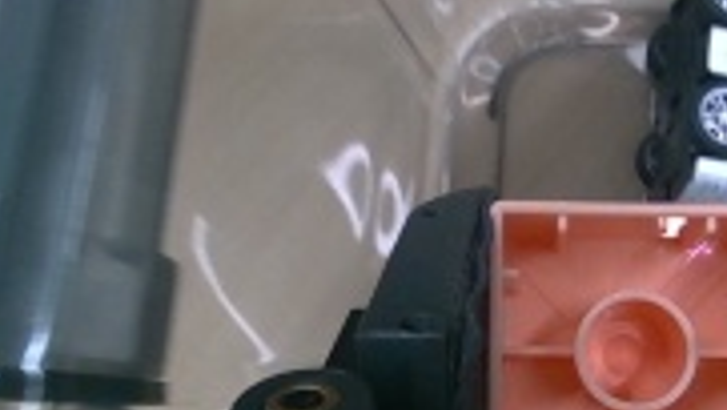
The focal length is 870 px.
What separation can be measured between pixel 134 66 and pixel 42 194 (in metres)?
0.019

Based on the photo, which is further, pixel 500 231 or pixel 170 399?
pixel 170 399

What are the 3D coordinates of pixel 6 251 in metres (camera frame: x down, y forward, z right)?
(0.006, 0.124, -0.044)

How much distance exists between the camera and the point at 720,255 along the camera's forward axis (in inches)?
3.67

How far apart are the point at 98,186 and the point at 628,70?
152mm

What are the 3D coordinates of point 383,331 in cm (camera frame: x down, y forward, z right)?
(1.1, 7.8, 0.2)

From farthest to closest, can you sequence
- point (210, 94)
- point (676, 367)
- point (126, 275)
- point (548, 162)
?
1. point (210, 94)
2. point (548, 162)
3. point (126, 275)
4. point (676, 367)

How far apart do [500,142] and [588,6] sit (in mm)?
45

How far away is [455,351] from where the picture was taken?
0.079m

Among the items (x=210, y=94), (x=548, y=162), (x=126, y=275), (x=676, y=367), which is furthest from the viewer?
(x=210, y=94)

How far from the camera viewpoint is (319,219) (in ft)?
0.784

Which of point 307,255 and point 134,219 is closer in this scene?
point 134,219

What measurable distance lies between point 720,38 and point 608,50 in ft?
0.185

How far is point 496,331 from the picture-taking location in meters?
0.095

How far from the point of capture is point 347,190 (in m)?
0.239

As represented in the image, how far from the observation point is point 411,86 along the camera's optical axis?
0.786 feet

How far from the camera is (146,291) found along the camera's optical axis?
0.393 feet

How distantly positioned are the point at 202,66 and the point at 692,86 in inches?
5.60

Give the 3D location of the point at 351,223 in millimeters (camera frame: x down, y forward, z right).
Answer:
(5, 236, -2)

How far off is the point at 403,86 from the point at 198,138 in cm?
5.9

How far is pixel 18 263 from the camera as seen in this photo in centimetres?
12.1

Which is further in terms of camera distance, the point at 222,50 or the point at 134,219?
the point at 222,50

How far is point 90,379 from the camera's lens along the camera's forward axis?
4.37 inches
